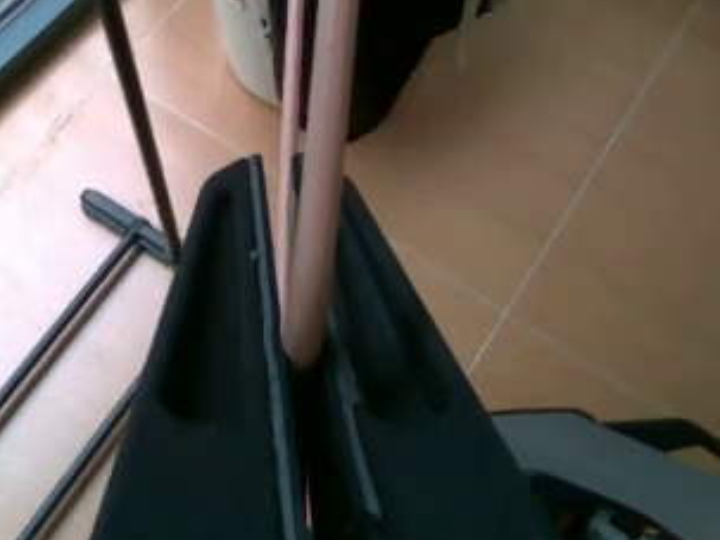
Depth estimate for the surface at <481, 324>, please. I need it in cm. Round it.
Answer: Looks like 128 cm.
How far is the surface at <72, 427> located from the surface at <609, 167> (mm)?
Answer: About 1008 mm, straight-line.
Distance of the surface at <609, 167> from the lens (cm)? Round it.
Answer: Estimated at 144 cm.
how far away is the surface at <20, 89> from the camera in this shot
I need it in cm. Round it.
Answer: 140 cm, roughly.
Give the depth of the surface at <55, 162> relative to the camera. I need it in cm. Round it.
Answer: It's about 134 cm away.
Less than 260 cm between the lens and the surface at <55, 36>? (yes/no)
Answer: yes
